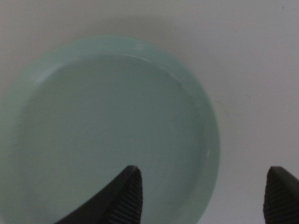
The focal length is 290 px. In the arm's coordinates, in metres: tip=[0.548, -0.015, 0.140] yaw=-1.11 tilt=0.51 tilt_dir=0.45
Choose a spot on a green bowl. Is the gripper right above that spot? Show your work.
Green bowl: pixel (103, 128)
Going straight down, the gripper lands at: (196, 173)
Offset right in the image ≈ -0.079 m
Offset up in the image ≈ 0.038 m
Image right, in the arm's axes = (cos(yaw), sin(yaw)) = (cos(-1.11), sin(-1.11)) = (0.445, -0.896)
Image up, in the arm's axes = (-sin(yaw), cos(yaw)) = (0.896, 0.445)
Move = offset right * image right + offset up * image up = -0.079 * (0.445, -0.896) + 0.038 * (0.896, 0.445) = (-0.001, 0.088) m
Target = tip + move = (0.548, -0.015) + (-0.001, 0.088) = (0.547, 0.073) m
Distance to move = sqrt((-0.001)^2 + 0.088^2) = 0.088 m
Lined up (within 0.02 m)? 0.088 >= 0.02, so no
